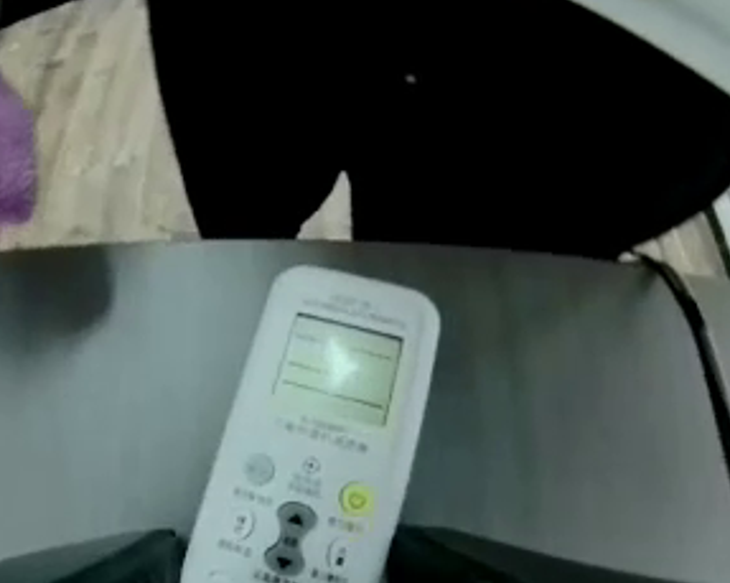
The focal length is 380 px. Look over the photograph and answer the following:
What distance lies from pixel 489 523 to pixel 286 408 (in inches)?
3.28

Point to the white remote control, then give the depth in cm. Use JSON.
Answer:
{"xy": [301, 502], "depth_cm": 8.4}

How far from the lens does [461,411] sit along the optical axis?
5.11 inches

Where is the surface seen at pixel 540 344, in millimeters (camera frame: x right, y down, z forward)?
(70, 20, 150)

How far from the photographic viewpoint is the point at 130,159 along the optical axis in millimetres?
926

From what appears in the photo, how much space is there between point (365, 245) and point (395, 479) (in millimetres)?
85

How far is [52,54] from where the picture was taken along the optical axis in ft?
3.376

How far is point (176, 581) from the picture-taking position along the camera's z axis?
3.34 inches

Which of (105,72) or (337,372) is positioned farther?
(105,72)

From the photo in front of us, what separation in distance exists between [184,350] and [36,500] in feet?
0.228

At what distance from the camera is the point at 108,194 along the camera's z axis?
2.852 feet

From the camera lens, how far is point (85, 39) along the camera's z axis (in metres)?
1.091

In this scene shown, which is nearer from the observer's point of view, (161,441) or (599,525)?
(161,441)

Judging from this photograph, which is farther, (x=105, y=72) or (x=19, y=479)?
(x=105, y=72)

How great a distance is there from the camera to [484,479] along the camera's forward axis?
0.123m

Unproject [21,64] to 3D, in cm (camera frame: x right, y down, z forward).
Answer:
(-118.5, -90.3, 98.2)

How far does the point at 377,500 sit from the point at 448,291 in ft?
0.269

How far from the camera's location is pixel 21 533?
0.073 m
